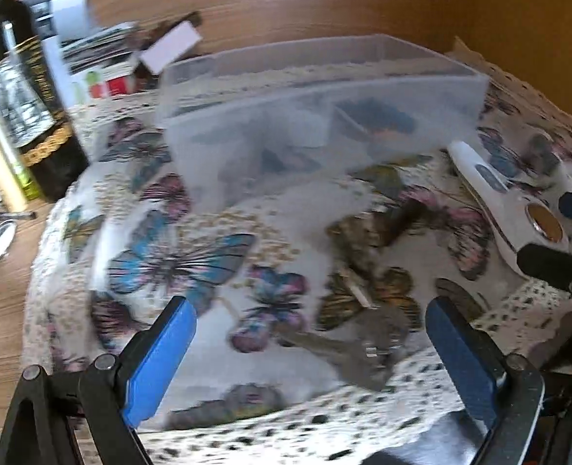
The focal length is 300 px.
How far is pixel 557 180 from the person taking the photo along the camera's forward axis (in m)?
0.169

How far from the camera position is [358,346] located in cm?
12.7

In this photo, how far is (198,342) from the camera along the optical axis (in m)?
0.135

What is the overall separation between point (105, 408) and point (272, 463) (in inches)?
2.82

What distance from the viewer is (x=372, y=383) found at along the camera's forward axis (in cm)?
11.3

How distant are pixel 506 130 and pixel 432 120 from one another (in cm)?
14.1

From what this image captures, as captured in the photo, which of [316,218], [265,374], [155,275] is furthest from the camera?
[316,218]

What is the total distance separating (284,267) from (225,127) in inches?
3.30

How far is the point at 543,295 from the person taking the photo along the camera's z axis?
0.403 feet

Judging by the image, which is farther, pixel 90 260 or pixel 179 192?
pixel 179 192

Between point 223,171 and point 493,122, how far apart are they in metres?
0.306

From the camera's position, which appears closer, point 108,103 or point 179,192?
point 179,192

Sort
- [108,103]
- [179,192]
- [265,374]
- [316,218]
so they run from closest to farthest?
[265,374]
[316,218]
[179,192]
[108,103]

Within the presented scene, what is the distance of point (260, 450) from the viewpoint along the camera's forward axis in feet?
0.313

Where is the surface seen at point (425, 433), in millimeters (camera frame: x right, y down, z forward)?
(55, 84, 93)

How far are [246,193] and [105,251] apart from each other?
0.349ft

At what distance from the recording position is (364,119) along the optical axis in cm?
18.4

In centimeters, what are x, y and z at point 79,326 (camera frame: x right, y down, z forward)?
(-11.8, 5.4, 13.4)

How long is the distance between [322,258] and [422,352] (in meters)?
0.074

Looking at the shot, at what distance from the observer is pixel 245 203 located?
0.198 m

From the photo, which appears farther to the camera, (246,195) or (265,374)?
(246,195)

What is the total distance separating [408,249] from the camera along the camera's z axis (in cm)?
16.3

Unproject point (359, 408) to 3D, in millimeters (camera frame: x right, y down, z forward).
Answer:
(29, 73, 106)
